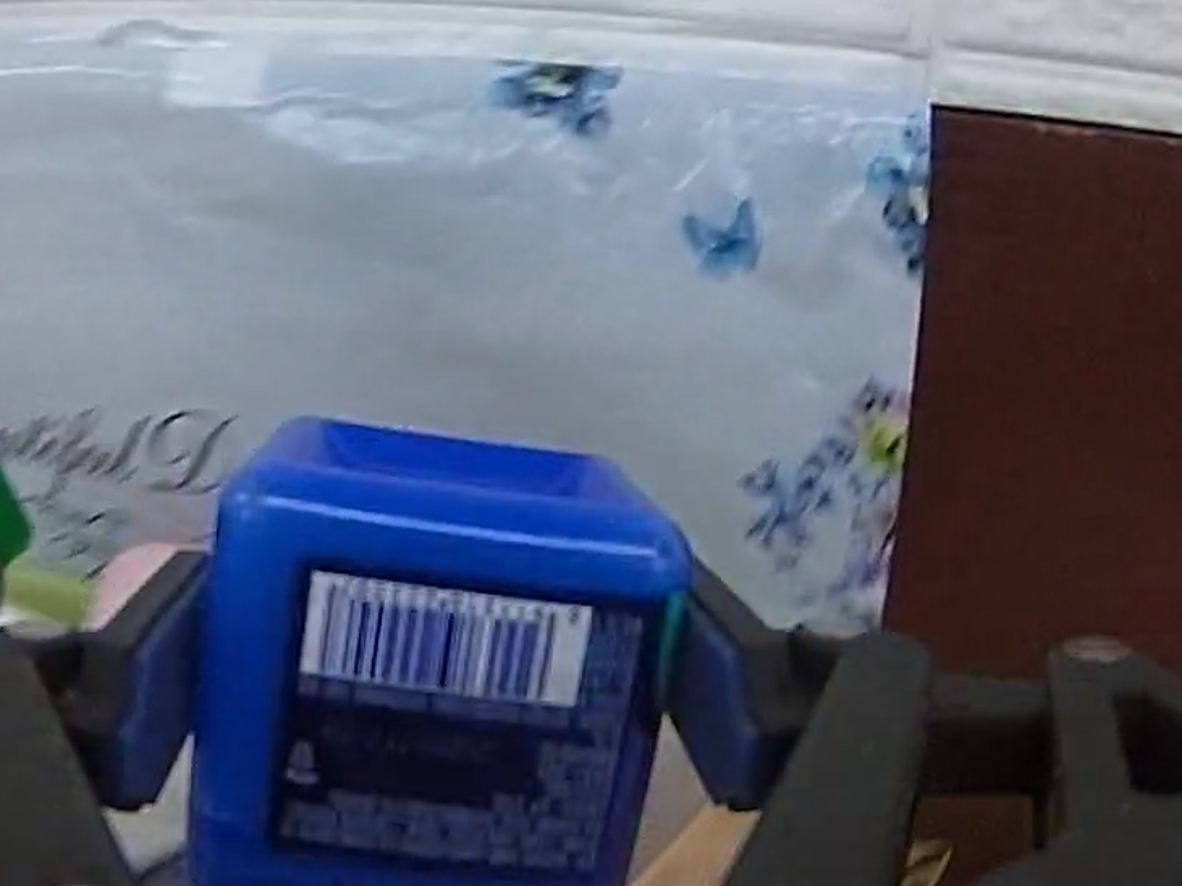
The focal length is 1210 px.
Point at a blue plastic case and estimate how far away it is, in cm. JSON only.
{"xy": [437, 624], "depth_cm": 11.3}
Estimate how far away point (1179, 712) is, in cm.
7.5
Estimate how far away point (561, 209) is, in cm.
29.7
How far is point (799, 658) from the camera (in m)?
0.10
